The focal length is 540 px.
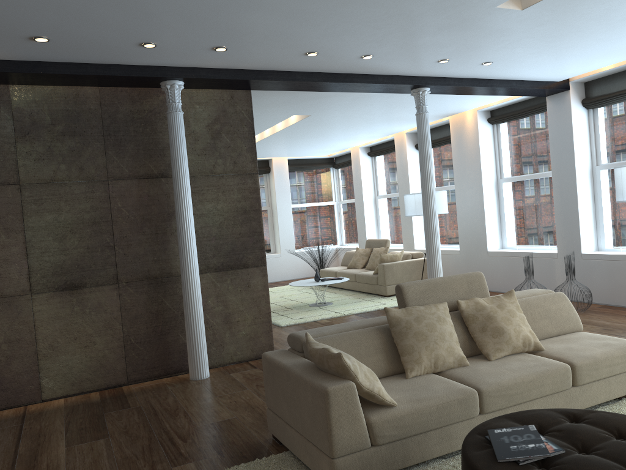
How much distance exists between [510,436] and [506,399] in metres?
0.83

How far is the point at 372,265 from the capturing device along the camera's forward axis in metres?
10.3

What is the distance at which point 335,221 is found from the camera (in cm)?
1427

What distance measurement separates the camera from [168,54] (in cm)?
473

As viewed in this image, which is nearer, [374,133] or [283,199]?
[374,133]

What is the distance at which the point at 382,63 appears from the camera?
5590 mm

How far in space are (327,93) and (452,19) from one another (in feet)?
8.11

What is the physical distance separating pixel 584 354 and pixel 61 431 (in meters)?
3.89

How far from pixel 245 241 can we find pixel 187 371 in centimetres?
147

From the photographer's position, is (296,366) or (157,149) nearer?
(296,366)

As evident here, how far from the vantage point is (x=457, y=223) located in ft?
33.2

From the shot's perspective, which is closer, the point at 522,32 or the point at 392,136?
the point at 522,32

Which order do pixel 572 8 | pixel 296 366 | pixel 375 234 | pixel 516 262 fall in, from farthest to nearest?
pixel 375 234
pixel 516 262
pixel 572 8
pixel 296 366

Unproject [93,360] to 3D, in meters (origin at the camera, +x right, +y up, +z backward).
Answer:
(-2.09, -1.19, -5.16)

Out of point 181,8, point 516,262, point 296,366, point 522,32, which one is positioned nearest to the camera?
point 296,366

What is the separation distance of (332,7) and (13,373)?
4.17 m

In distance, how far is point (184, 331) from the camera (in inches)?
218

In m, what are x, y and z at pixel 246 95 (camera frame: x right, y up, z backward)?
(-0.72, 1.49, -5.83)

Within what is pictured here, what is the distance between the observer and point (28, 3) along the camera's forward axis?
347cm

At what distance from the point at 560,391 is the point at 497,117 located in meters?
6.21

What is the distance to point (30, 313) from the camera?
494 cm

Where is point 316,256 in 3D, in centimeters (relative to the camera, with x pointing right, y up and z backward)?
(9, -48, -1244)

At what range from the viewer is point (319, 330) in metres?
3.71
